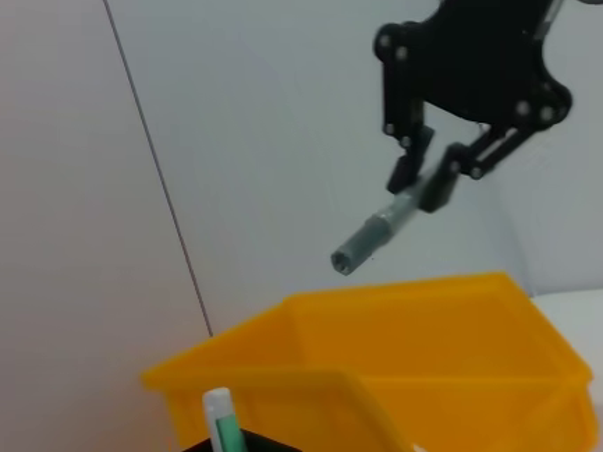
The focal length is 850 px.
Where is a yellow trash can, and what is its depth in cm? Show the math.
Position in the image: (451, 368)
Edge pixels: (144, 378), (591, 378)
Span in pixels = 591 - 144 = 447 px
Physical span ~ 25.8 cm
Depth = focal length * physical span / span in pixels = 850 * 25.8 / 447 = 49.1 cm
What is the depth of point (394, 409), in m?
0.552
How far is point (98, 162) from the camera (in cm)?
60.4
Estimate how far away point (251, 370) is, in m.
0.454
